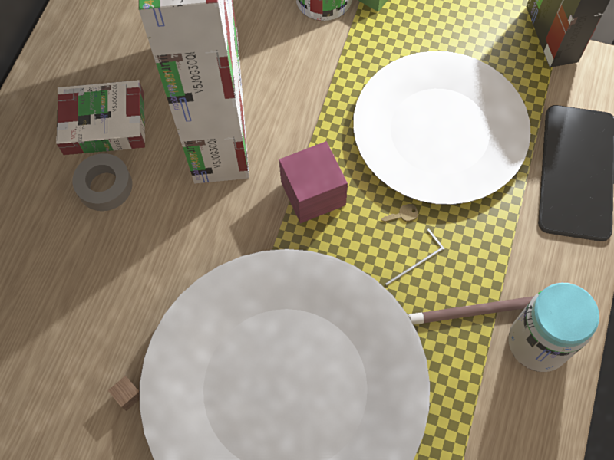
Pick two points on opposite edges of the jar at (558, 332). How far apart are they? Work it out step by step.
Actual size ≈ 5.8 cm
Opposite edges: (528, 302), (577, 351)
Size in pixels = sqrt((577 - 528)^2 + (351 - 302)^2) = 69 px
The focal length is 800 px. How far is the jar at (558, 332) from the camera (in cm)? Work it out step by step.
Distance from the camera = focal length * actual size / size in pixels = 800 * 5.8 / 69 = 67.2 cm
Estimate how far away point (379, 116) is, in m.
0.867
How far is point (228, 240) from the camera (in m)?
0.826
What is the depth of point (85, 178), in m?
0.836
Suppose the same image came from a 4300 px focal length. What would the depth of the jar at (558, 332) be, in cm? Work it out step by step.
Distance from the camera = focal length * actual size / size in pixels = 4300 * 5.8 / 69 = 361.4 cm
